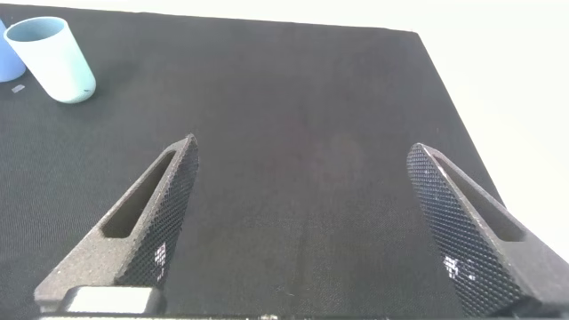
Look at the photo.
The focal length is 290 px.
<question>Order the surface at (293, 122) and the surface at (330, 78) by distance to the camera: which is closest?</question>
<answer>The surface at (293, 122).</answer>
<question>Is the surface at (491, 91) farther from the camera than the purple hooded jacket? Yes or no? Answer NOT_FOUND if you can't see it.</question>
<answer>NOT_FOUND</answer>
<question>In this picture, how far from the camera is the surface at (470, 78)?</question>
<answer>547 mm.</answer>
